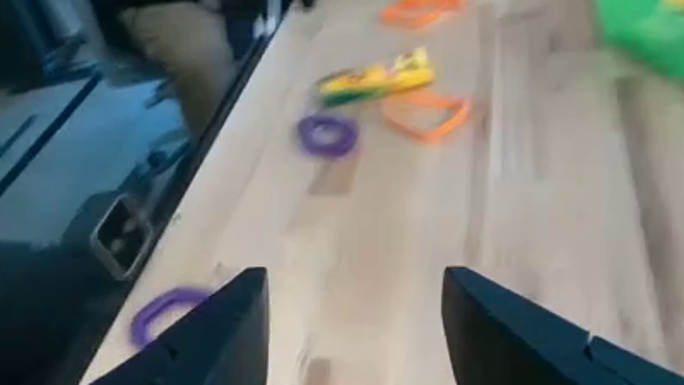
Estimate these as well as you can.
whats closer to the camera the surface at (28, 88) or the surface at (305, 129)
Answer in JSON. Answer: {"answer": "surface at (305, 129)"}
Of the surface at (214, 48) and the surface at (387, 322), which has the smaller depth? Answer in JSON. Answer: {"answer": "surface at (387, 322)"}
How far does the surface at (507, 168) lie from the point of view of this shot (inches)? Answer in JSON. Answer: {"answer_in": 15.1}
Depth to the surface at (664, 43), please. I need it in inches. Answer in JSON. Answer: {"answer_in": 16.0}
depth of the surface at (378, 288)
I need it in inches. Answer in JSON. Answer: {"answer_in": 13.1}
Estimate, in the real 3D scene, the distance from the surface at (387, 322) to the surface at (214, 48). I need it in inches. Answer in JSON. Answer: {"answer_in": 40.6}
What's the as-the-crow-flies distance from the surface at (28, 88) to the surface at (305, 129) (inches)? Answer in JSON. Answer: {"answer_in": 103.2}
